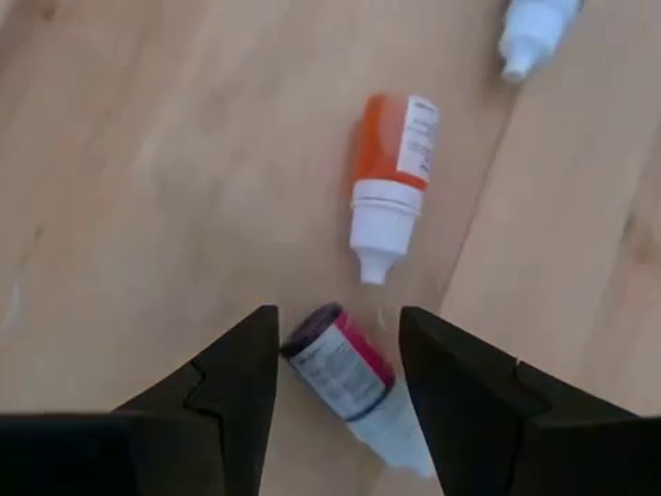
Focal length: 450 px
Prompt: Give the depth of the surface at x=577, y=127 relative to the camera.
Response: 14.3 cm

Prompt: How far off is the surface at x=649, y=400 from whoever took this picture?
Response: 14.1 cm

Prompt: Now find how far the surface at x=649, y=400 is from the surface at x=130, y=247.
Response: 15.9 cm

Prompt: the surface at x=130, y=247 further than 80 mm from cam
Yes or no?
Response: yes

